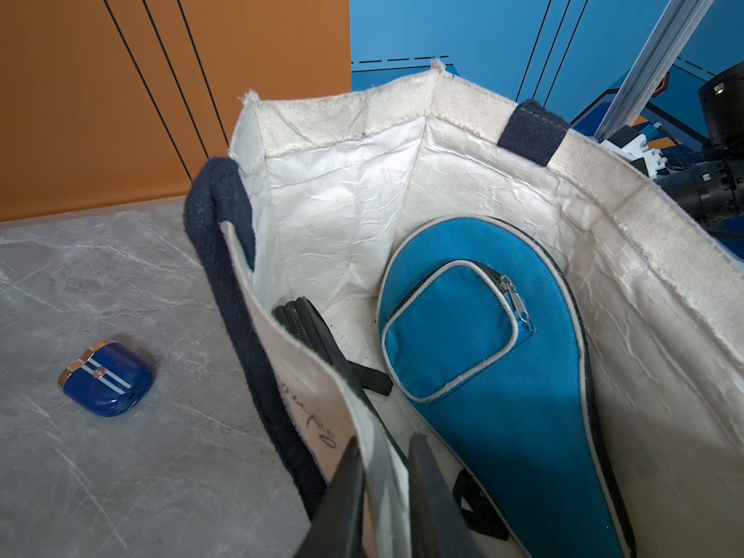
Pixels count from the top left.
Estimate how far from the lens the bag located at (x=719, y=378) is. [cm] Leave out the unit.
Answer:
13.7
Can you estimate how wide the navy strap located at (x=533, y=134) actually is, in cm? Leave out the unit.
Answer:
3.7
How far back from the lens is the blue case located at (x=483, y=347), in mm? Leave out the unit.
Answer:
240
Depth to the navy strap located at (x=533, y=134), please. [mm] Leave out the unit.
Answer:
216
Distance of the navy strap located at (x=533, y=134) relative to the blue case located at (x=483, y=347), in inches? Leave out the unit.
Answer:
5.8
